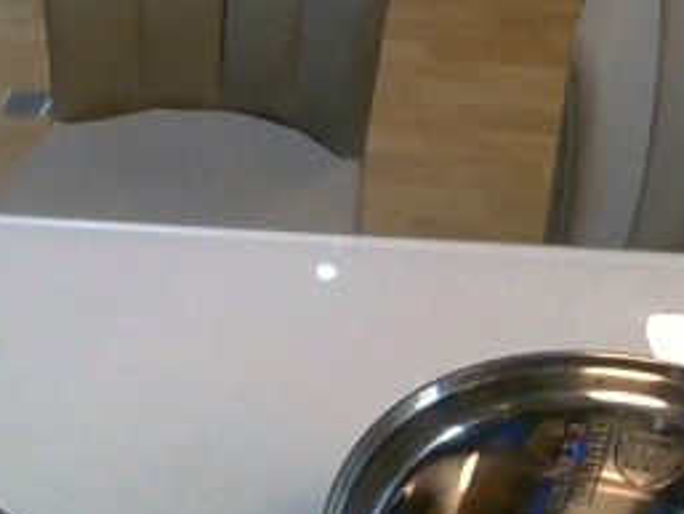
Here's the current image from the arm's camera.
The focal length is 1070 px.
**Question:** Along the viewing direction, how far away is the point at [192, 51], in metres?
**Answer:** 1.52 meters.

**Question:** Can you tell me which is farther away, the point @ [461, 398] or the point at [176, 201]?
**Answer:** The point at [176, 201].

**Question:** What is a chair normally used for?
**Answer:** Sitting on.

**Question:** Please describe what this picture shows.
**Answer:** The picture shows part of a shiny, round metal object on a pale tabletop, with upholstered chairs and a wood-patterned floor beyond the table.

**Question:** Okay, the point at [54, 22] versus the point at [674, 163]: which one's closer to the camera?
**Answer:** The point at [674, 163].

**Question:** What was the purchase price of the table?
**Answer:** The photo cannot show its price.

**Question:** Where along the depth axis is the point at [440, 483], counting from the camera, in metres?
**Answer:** 0.42 meters.

